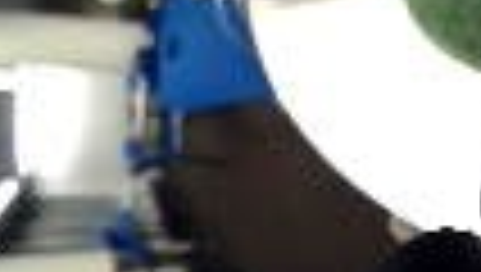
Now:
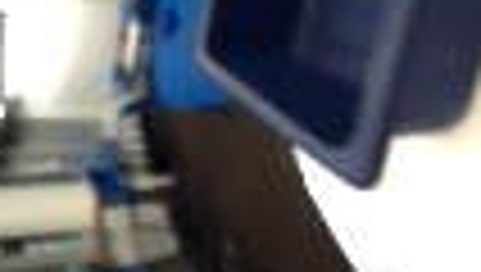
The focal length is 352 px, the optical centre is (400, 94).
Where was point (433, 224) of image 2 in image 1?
[362, 56]
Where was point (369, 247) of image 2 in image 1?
[321, 110]
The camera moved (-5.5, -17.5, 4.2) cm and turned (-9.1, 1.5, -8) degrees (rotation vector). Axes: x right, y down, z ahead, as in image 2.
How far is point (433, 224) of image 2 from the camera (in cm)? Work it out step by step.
Same point in image 1: (362, 56)
Lens distortion: too large to triangulate
Depth by eye ≈ 24.0 cm
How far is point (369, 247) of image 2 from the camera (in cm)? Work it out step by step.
Same point in image 1: (321, 110)
Lens distortion: too large to triangulate
Depth by eye ≈ 27.8 cm
